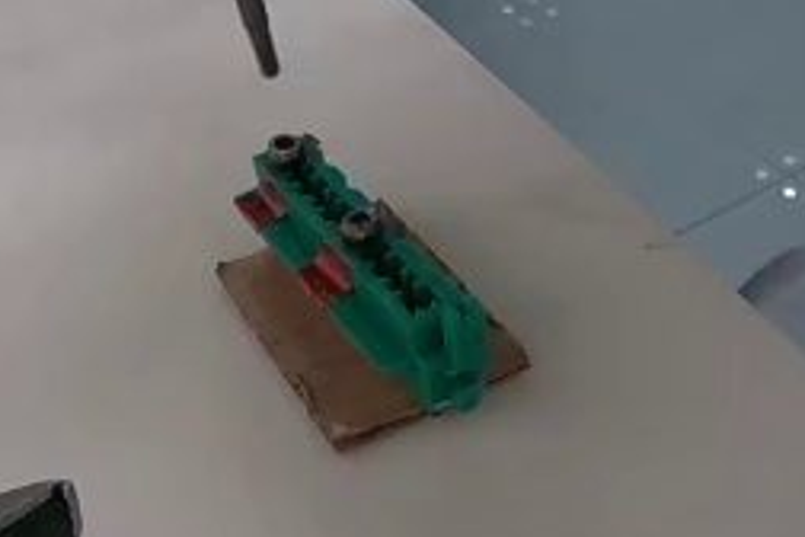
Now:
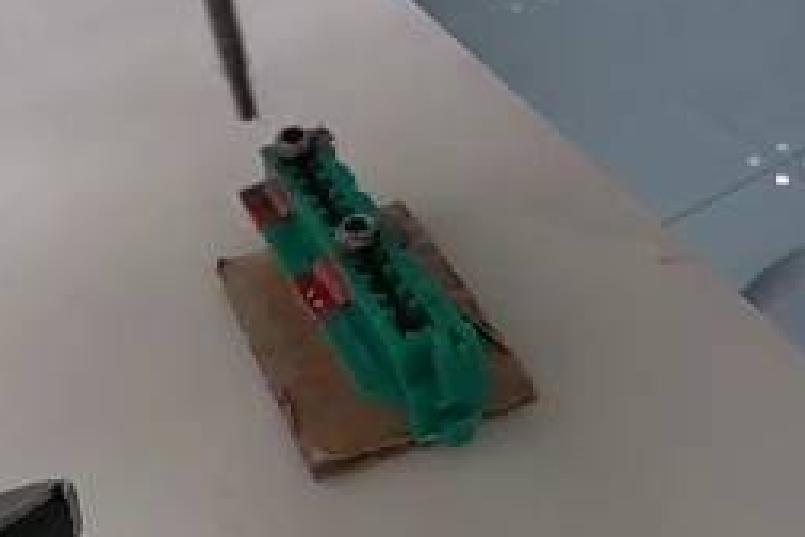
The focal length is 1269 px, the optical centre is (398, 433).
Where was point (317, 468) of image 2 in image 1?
[337, 440]
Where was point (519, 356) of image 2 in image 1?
[515, 334]
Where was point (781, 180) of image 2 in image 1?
[787, 193]
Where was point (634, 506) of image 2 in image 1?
[619, 468]
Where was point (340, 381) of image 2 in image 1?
[350, 356]
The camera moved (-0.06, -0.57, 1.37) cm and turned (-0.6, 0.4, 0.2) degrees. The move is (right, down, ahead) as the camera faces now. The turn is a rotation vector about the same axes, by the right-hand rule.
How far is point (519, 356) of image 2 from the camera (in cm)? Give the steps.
Match in image 1: (515, 334)
Lens distortion: small
With the camera's turn undone = (515, 334) rotated by (0.6, -0.4, -0.2) degrees = (506, 320)
Disparity in y = 320 - 356 = -36 px
Pixels from centre = 320 - 433 = -113 px
Depth = (focal length × move down - pixels from centre × move ahead) / disparity = (1269 × (-0.57) - (-113) × 1.37) / (-36) = (-723.33 - (-154.81)) / (-36) = -568.52 / (-36) = 15.8 cm
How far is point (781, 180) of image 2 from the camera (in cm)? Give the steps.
Match in image 1: (787, 193)
Lens distortion: small
With the camera's turn undone = (787, 193) rotated by (0.6, -0.4, -0.2) degrees = (777, 178)
Disparity in x = 777 - 781 = -4 px, too small to triangulate
Estimated depth ≈ 121.6 cm
